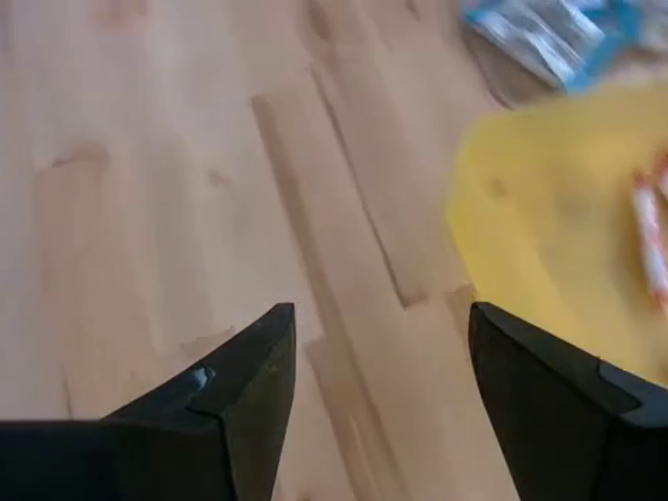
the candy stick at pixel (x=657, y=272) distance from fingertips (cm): 22
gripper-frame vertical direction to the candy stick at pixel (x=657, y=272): down
